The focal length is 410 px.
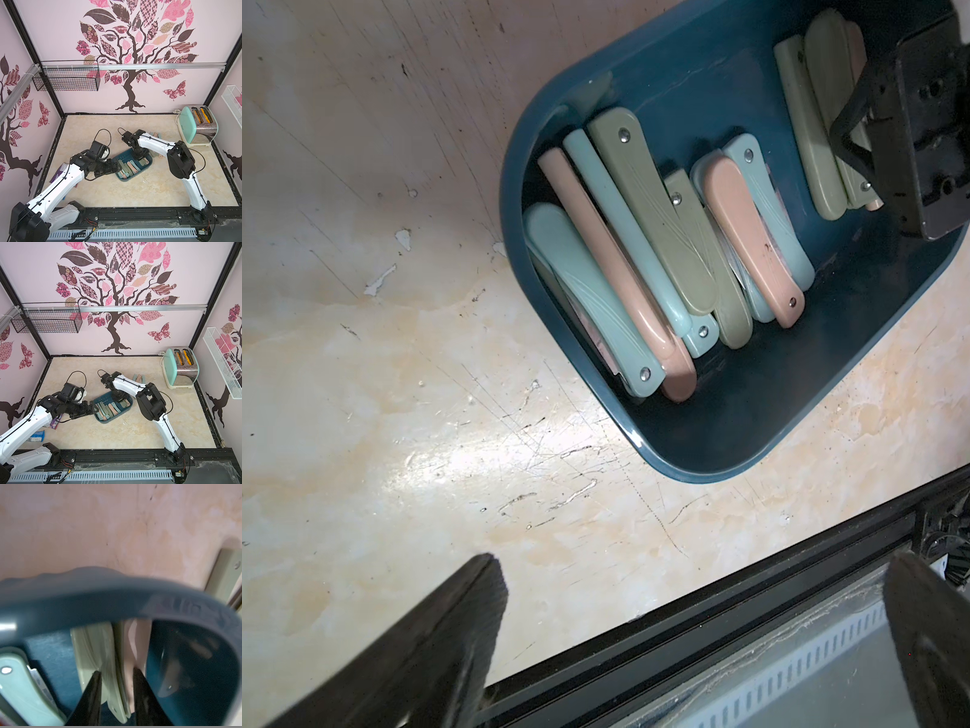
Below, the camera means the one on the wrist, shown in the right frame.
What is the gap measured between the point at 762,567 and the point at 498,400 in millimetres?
231

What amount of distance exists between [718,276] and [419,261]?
13.6 centimetres

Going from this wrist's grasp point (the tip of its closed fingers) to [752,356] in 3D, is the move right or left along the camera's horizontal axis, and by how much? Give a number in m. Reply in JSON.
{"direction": "right", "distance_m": 0.067}

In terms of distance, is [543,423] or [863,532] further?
[863,532]

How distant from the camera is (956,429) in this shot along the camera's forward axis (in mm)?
353

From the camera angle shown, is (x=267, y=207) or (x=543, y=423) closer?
(x=267, y=207)

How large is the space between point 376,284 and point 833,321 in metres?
0.219

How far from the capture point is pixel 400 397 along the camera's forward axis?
19.3 cm

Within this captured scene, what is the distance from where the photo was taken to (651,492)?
24.6cm

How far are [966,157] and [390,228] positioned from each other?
8.72 inches

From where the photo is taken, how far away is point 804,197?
0.230 meters

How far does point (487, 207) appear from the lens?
0.607ft

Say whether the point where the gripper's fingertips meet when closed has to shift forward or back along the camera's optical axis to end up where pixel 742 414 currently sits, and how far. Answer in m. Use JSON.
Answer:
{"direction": "forward", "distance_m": 0.105}

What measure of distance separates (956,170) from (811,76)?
0.113 m

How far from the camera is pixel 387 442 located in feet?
0.641

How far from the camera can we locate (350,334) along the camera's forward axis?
0.182 m

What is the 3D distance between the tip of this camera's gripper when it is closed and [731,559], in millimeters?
216

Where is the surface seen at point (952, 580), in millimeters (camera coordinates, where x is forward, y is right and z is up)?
(382, 377, -222)

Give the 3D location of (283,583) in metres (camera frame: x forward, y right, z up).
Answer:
(0.197, -0.126, -0.083)

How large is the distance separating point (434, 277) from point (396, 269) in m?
0.013

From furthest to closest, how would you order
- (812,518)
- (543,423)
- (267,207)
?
(812,518) → (543,423) → (267,207)

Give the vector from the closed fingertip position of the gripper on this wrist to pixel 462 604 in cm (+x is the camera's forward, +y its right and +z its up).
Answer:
(0.1, -4.9, 0.1)

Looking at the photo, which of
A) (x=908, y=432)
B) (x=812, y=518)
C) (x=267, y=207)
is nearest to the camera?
(x=267, y=207)

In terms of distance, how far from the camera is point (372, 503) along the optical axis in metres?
0.200

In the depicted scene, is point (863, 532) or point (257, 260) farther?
point (863, 532)

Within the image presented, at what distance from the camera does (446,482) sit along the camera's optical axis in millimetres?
207

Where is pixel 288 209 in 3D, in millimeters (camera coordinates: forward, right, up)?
(168, -109, 51)
